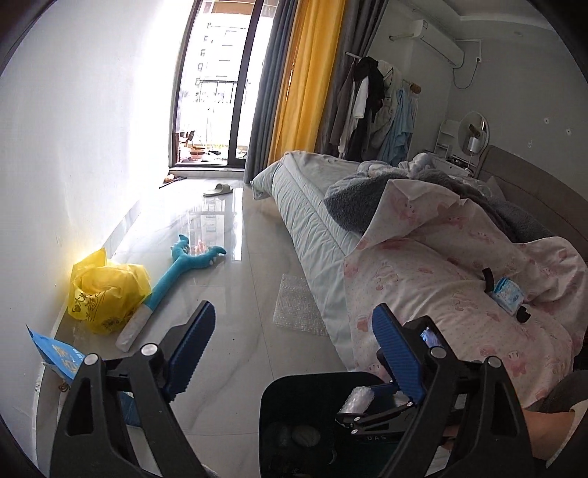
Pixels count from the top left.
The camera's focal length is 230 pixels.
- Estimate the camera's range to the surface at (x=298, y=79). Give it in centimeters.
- Around 151.0 cm.
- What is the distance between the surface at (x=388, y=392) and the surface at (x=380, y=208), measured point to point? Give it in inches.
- Around 12.1 in.
